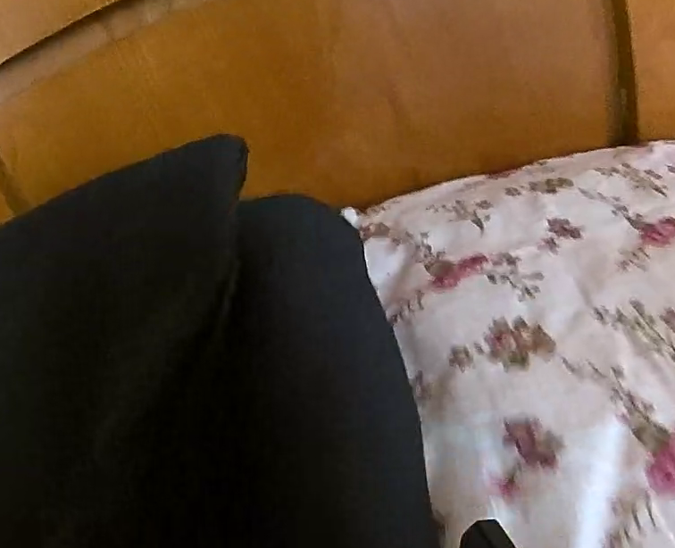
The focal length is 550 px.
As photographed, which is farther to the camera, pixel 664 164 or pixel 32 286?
pixel 664 164

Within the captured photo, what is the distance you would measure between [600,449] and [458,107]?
0.250 m

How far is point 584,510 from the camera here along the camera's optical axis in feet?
0.433

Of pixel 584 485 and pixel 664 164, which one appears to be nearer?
pixel 584 485

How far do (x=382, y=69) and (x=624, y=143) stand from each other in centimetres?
18.5

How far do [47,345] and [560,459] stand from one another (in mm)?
166

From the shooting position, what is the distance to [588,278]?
8.30 inches

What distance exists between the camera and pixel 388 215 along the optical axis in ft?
0.968

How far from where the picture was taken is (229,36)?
0.992 feet

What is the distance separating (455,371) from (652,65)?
0.299 meters

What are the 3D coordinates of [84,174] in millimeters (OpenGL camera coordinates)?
(-164, 71, -333)

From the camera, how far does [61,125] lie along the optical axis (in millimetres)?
315

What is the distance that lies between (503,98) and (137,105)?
0.231 m

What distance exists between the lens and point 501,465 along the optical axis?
0.152 m

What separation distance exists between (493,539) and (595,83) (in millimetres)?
337

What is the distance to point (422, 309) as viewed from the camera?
0.725 ft

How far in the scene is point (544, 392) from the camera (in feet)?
0.558

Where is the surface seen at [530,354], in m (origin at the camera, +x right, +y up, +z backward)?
(0.069, -0.027, -0.186)

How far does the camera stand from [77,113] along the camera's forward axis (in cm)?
31.2

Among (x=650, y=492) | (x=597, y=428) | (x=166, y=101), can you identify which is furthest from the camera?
(x=166, y=101)

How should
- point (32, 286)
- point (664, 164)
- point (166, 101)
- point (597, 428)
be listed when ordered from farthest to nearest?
1. point (166, 101)
2. point (664, 164)
3. point (32, 286)
4. point (597, 428)

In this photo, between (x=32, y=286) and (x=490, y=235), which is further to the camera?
(x=490, y=235)

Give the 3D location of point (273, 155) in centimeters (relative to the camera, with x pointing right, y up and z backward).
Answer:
(-3.9, 7.6, -34.4)
